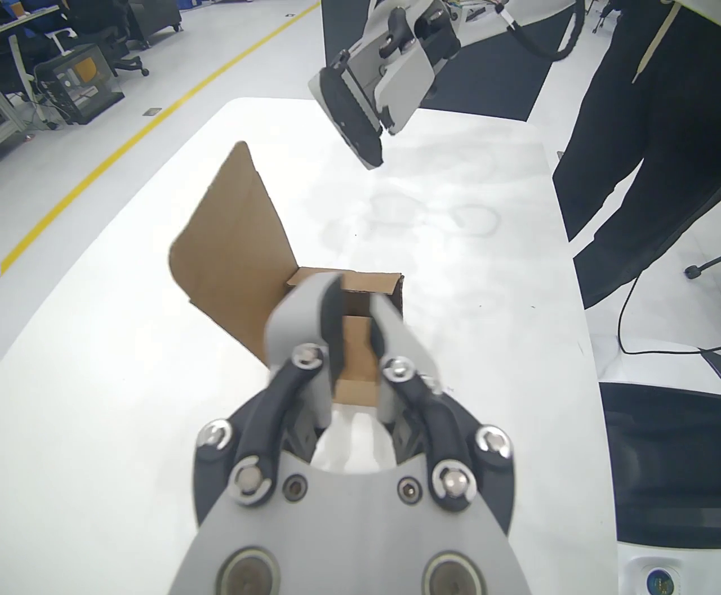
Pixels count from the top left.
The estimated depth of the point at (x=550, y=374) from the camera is 9.2 inches.
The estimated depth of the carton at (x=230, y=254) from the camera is 4.7 inches.
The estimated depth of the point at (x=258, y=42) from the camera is 105.5 inches.
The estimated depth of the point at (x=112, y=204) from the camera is 53.4 inches.
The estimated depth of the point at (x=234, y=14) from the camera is 134.7 inches.
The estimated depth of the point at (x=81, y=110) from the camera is 72.4 inches.
